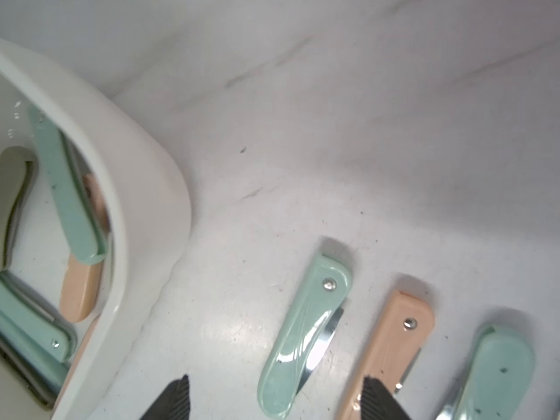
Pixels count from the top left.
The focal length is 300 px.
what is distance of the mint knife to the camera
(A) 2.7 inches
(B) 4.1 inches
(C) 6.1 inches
(C) 6.1 inches
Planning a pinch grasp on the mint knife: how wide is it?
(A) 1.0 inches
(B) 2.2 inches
(A) 1.0 inches
